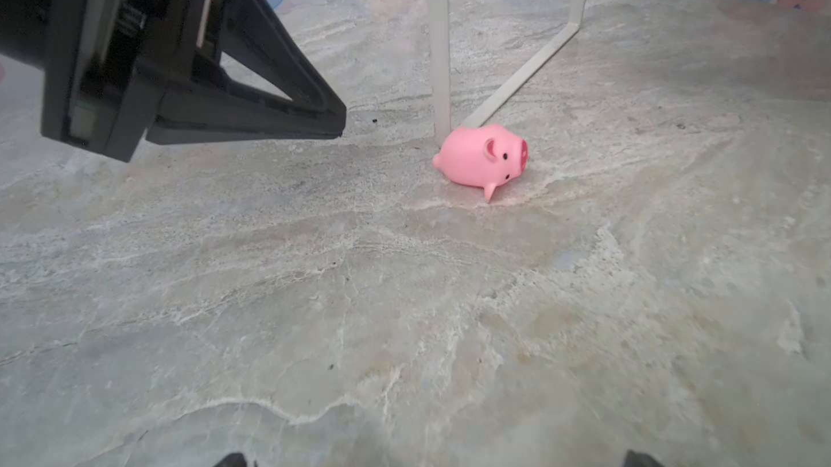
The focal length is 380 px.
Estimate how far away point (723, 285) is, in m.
0.169
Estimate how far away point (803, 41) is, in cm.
30.1
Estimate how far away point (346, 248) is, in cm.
20.1
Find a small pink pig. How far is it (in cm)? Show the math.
Location: (480, 158)
Edge pixels: (447, 136), (516, 176)
Size in pixels = sqrt((516 - 447)**2 + (176 - 136)**2) = 80 px
True size ~ 4.3 cm
Depth = focal length * true size / size in pixels = 380 * 4.3 / 80 = 20.4 cm
